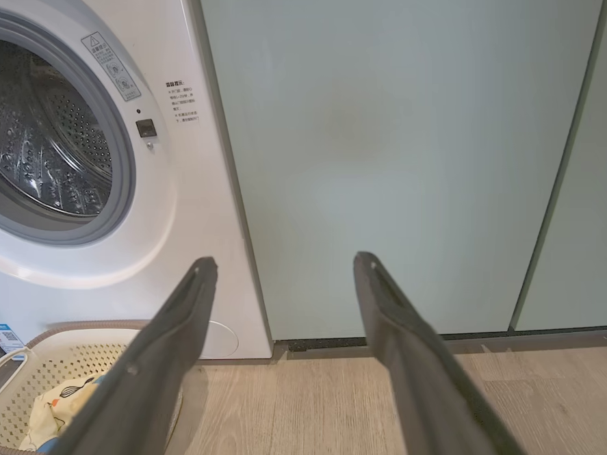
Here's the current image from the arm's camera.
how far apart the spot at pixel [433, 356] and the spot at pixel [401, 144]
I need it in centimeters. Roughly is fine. 38 cm
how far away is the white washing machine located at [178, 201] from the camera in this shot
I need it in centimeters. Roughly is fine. 46 cm
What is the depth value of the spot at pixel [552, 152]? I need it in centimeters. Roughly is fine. 43 cm
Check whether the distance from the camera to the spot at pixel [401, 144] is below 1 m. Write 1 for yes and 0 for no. 1
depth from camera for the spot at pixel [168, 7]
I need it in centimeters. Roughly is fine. 33 cm
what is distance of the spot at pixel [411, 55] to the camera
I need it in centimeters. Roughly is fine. 37 cm
